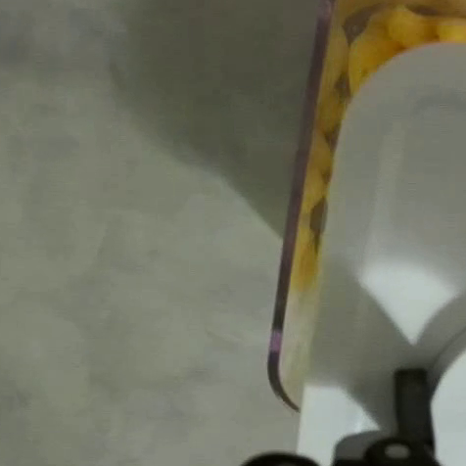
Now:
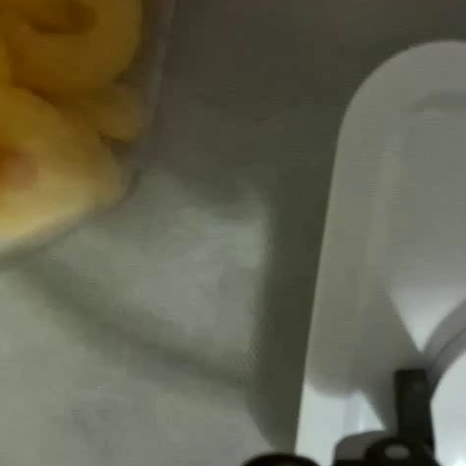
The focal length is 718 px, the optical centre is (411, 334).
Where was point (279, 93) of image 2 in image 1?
out of view
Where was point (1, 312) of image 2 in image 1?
hidden
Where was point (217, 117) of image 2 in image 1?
out of view
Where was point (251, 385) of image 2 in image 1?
out of view
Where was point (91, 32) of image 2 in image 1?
out of view
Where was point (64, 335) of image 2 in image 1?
hidden
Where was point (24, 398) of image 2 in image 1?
hidden
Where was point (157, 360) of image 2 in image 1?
out of view
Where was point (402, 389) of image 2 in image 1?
on the gripper
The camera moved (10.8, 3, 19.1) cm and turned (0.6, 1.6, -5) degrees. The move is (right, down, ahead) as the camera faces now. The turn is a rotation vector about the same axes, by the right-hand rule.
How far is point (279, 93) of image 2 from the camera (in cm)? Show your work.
Same point in image 1: out of view, so can't triangulate
Depth ≈ 20.2 cm
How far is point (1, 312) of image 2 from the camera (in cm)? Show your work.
Same point in image 1: hidden, so can't triangulate
Depth ≈ 22.1 cm
